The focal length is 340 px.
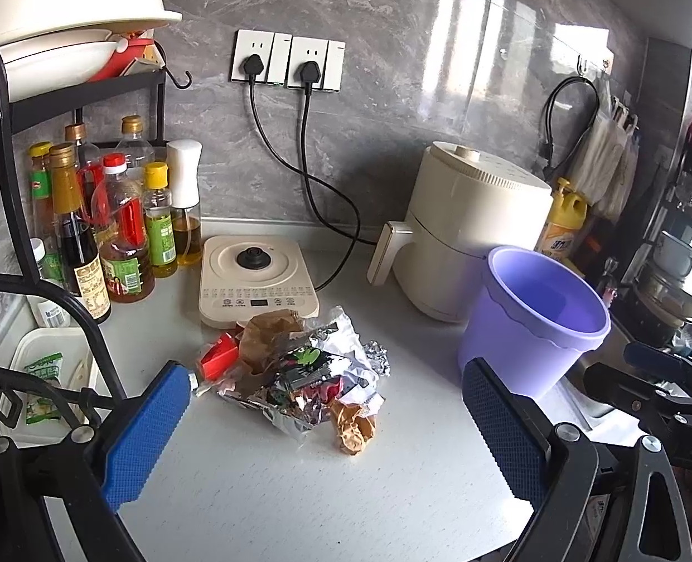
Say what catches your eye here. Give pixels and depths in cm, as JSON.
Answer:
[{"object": "white speckled worktop", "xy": [267, 495], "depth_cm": 27.5}, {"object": "cream induction hob", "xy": [257, 284], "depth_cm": 49.4}]

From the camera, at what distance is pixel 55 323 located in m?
0.33

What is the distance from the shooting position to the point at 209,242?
55.6 cm

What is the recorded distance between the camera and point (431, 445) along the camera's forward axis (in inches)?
14.06

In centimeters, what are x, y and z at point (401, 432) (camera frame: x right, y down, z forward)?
(6.6, 17.5, 36.6)

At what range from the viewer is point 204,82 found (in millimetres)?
439

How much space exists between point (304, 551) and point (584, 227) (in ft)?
3.09

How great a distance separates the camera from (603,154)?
0.60 meters

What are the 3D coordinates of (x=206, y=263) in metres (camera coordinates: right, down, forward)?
(-0.218, -0.026, 0.508)

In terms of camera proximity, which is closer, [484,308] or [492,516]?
[492,516]

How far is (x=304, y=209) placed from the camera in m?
0.62

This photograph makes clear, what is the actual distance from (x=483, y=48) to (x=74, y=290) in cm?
76.9

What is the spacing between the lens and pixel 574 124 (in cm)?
61.8

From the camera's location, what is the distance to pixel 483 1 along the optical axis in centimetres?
43.4

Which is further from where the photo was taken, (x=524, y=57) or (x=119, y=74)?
(x=524, y=57)

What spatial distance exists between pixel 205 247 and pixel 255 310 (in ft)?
0.58

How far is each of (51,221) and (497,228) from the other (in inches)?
23.18
